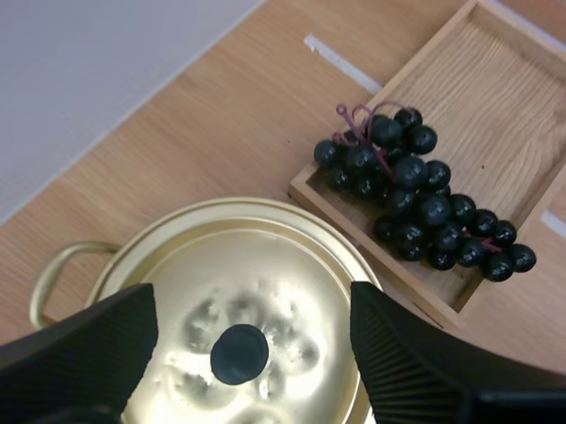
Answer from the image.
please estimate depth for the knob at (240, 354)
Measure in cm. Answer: 16 centimeters
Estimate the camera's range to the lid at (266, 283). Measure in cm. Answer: 19 centimeters
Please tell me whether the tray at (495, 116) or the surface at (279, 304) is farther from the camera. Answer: the tray at (495, 116)
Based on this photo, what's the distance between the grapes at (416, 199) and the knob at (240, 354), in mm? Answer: 150 millimeters
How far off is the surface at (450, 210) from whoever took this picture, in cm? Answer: 23 centimeters
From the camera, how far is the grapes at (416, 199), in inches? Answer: 9 inches
